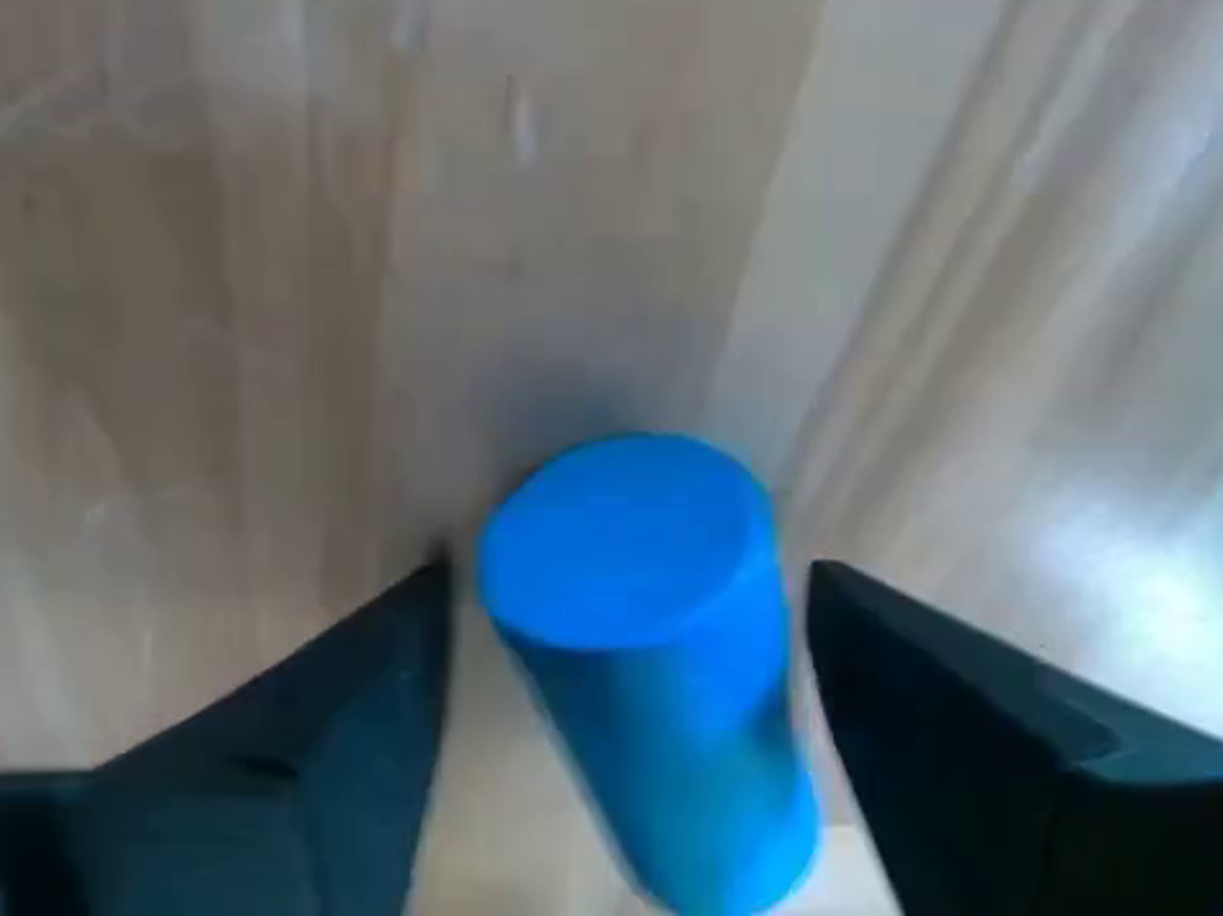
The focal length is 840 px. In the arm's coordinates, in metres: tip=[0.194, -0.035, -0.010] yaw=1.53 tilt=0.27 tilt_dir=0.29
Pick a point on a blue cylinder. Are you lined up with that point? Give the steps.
Blue cylinder: at (661, 643)
Spot straight below the gripper: (638, 597)
Error right in the image ≈ -0.003 m
Error up in the image ≈ 0.019 m (measured in the arm's xy plane; from this camera angle, the point appears below the landing spot)
Image right, in the arm's axes = (cos(yaw), sin(yaw)) = (cos(1.53), sin(1.53)) = (0.041, 0.999)
Image up, in the arm's axes = (-sin(yaw), cos(yaw)) = (-0.999, 0.041)
Move = error right × image right + error up × image up = -0.003 × (0.041, 0.999) + 0.019 × (-0.999, 0.041) = (-0.019, -0.002) m
Goal = tip + move = (0.194, -0.035) + (-0.019, -0.002) = (0.175, -0.037) m
Length of the move = √((-0.019)² + (-0.002)²) = 0.019 m
Lined up (within 0.02 m)? 0.019 < 0.02, so yes
